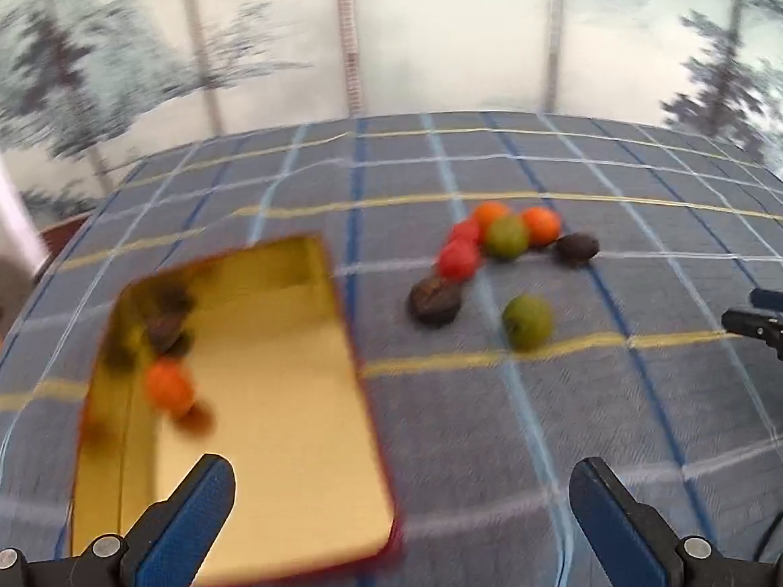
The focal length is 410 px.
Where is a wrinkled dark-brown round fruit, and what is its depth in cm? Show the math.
Position in the image: (433, 301)
Opposite edges: (409, 294), (459, 309)
Apparent size = √((459 - 409)² + (309 - 294)²) = 52 px
Actual size ≈ 3.7 cm
Depth = focal length · actual size / apparent size = 410 · 3.7 / 52 = 29.2 cm
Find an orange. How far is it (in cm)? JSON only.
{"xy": [542, 222], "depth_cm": 33.4}
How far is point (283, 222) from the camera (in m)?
0.408
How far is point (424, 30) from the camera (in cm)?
76.2
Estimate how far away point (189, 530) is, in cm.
7.7
